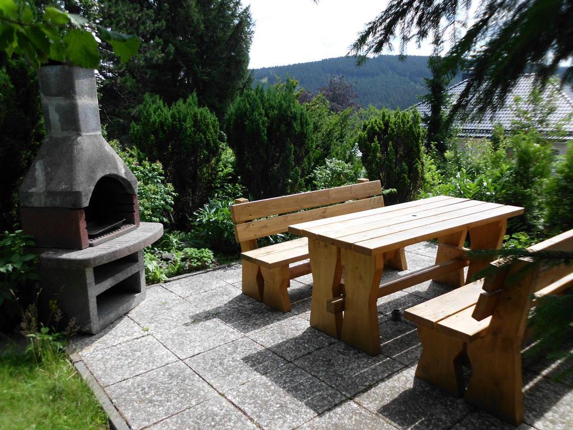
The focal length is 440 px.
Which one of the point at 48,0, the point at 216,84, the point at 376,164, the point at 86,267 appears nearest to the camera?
the point at 86,267

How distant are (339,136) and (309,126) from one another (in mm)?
3368

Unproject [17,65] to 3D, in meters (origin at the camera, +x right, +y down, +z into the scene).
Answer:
(-2.53, -1.40, 4.17)

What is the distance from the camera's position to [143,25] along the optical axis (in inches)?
829

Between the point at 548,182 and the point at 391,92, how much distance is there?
55.3m

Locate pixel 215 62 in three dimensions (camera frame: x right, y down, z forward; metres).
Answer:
(-4.19, -8.95, 26.02)

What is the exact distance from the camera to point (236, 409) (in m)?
2.76

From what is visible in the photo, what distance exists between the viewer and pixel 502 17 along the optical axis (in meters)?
1.27

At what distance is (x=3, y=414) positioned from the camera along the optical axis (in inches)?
106

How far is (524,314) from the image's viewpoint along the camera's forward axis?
246 cm

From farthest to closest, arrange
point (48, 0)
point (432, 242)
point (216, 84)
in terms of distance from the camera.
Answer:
1. point (216, 84)
2. point (48, 0)
3. point (432, 242)

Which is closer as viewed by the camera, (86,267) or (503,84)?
(503,84)

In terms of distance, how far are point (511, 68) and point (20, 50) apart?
148cm

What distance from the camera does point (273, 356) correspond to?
3381 millimetres

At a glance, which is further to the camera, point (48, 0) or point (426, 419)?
point (48, 0)

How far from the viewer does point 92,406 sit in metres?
2.77

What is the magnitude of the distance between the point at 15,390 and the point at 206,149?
15.3 ft

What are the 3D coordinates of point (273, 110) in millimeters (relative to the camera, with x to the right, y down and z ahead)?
(-202, -1604, 6816)

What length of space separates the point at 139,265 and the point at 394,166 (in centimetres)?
547

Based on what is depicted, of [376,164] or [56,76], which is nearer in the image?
[56,76]

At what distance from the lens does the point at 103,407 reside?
2770 millimetres

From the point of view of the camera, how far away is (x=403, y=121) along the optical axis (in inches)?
326

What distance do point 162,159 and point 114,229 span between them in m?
2.77
